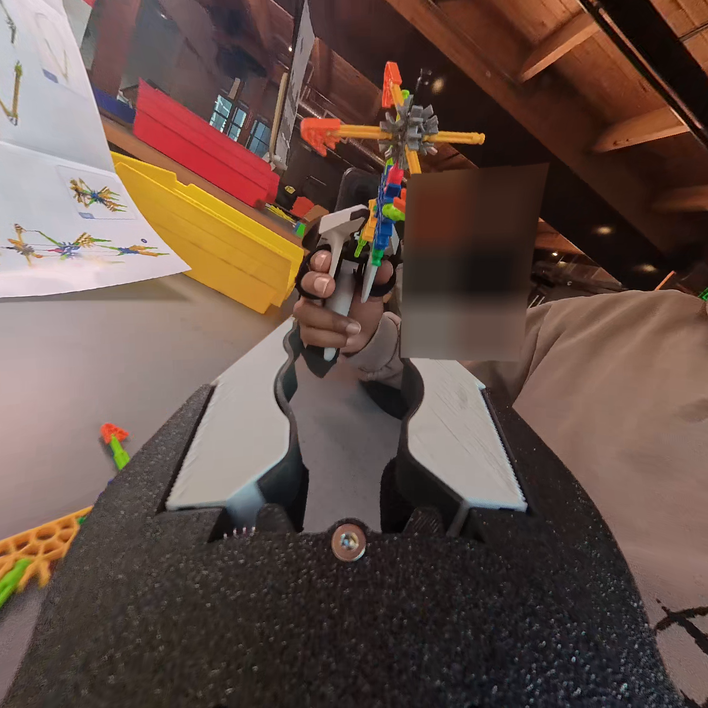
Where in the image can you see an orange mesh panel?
[34, 544]

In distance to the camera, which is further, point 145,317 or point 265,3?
point 265,3

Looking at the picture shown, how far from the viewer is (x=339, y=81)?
4959 millimetres

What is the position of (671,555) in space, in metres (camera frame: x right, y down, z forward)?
(0.207, 0.131, 0.194)

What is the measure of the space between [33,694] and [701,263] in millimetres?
6143

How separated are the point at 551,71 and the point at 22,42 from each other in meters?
4.645

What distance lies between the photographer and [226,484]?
65 millimetres

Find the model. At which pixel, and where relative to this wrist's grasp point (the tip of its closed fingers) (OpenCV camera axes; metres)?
(387, 214), offset (0.015, -0.050, -0.015)

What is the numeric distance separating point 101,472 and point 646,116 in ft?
15.897

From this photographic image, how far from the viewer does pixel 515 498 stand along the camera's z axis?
0.063 metres

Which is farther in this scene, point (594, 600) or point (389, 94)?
point (389, 94)

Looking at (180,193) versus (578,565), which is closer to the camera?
(578,565)

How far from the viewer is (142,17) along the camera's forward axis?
353.0cm

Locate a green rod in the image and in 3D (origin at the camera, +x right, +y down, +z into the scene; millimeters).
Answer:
(115, 440), at (-143, 52, 178)

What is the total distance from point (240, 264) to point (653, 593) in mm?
530

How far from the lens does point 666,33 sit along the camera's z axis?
2.019m

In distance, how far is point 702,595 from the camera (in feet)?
0.577

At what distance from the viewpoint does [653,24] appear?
199.6 centimetres

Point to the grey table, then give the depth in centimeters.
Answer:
(96, 364), 22.6 centimeters

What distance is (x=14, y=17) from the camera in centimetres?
26.6

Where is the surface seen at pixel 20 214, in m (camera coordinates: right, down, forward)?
(-0.301, -0.126, 0.269)

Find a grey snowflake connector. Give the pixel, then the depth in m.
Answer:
(410, 130), 0.111 m

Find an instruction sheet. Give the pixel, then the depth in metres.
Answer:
(57, 191), 0.300 metres
